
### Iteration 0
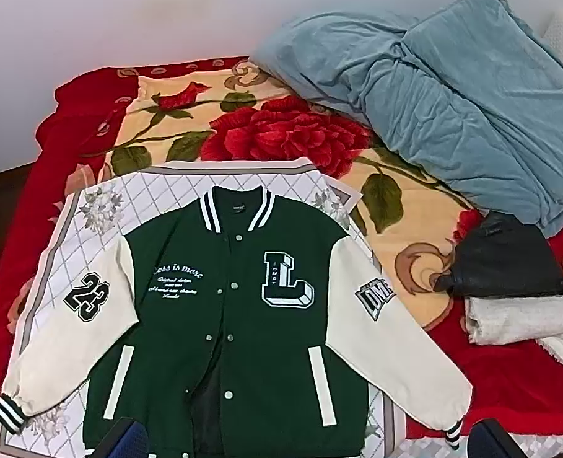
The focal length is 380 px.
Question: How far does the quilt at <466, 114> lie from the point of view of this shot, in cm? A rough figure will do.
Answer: 105 cm


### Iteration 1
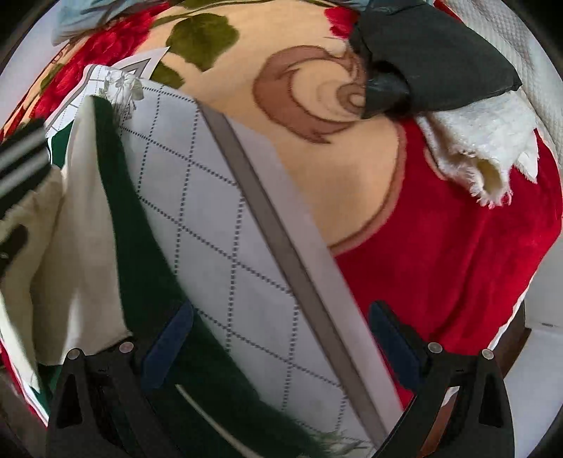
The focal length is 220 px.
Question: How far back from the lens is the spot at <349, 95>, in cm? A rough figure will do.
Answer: 15 cm

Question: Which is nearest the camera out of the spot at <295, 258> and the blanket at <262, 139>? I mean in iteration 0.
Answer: the spot at <295, 258>

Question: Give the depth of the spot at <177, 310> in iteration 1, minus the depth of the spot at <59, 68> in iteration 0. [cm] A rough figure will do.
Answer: -143 cm

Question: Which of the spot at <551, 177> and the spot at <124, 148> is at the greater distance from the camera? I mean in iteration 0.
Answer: the spot at <124, 148>

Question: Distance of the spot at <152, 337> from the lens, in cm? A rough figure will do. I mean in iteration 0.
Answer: 76 cm

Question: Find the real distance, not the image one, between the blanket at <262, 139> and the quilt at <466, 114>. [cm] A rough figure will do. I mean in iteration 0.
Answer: 66 cm

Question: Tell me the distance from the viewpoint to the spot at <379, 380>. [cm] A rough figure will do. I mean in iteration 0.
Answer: 69 cm

